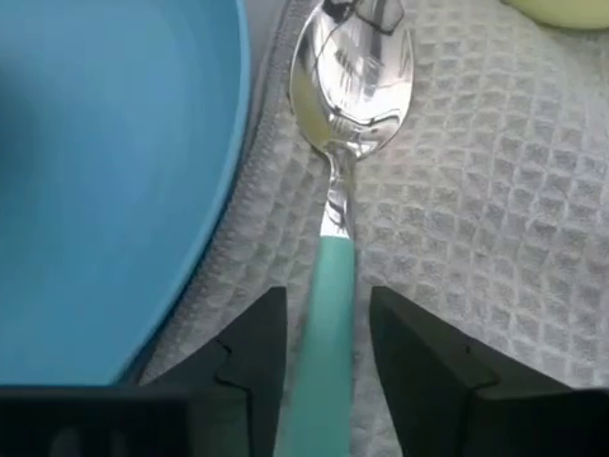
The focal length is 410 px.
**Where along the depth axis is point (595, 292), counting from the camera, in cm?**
~11.6 cm

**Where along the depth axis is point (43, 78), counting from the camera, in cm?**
~15.0 cm

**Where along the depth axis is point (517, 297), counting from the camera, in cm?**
~11.8 cm

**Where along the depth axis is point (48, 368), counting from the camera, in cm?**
~11.7 cm

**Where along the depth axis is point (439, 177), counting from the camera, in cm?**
~12.6 cm

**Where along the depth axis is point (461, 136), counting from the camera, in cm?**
~13.0 cm

